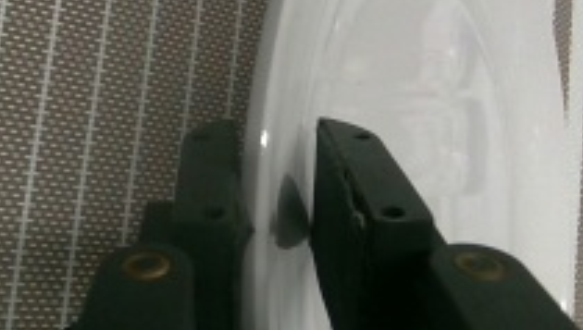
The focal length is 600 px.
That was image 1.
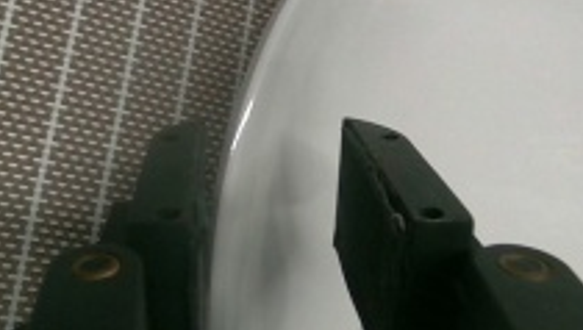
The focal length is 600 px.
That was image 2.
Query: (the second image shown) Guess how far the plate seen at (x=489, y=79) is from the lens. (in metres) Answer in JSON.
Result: {"estimate_m": 0.173}
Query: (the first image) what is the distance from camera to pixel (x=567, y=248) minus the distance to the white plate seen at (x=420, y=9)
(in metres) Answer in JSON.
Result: {"estimate_m": 0.063}
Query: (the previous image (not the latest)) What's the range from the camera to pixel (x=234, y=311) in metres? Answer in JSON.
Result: {"estimate_m": 0.084}
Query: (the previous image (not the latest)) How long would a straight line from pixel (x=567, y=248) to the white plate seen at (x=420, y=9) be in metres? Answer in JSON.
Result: {"estimate_m": 0.123}
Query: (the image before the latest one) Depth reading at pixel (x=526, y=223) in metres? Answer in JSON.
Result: {"estimate_m": 0.228}
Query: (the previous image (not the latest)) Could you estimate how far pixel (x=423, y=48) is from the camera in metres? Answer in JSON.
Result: {"estimate_m": 0.195}
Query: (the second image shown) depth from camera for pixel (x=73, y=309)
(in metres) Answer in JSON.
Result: {"estimate_m": 0.061}
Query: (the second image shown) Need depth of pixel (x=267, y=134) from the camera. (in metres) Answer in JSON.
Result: {"estimate_m": 0.114}
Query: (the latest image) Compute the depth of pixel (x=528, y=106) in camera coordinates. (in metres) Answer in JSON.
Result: {"estimate_m": 0.181}
